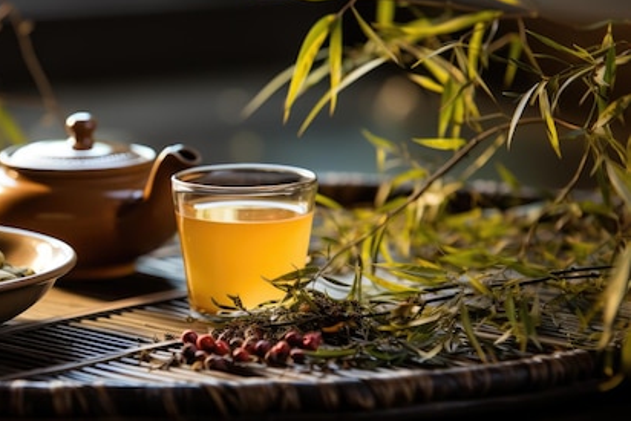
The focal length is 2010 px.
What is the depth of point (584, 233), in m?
1.18
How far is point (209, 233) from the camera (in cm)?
102.0
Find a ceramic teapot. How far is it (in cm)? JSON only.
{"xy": [74, 195], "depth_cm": 110.3}
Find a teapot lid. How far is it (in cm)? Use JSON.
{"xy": [77, 150], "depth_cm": 112.3}
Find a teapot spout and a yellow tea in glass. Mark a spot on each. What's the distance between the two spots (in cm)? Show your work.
Teapot spout: pixel (156, 202), depth ~ 110.3 cm
Yellow tea in glass: pixel (242, 230), depth ~ 101.2 cm
Offset across the image ~ 4.5 cm
Depth offset = 110.3 - 101.2 = 9.1 cm
Distance = sqrt(offset across the image**2 + depth offset**2) = sqrt(4.5**2 + 9.1**2) = 10.2 cm
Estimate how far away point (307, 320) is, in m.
0.97
